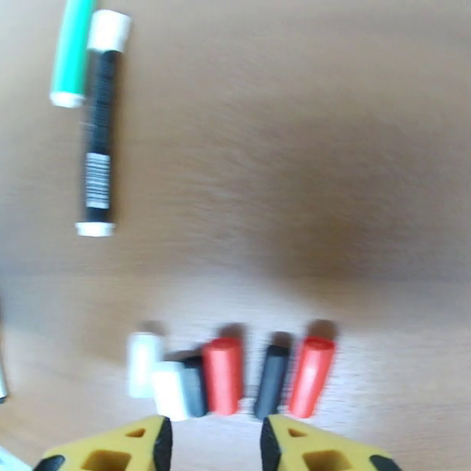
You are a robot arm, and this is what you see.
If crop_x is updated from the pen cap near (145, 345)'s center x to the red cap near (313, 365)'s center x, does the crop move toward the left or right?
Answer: Right
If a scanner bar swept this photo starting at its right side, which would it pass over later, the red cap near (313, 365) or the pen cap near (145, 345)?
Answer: The pen cap
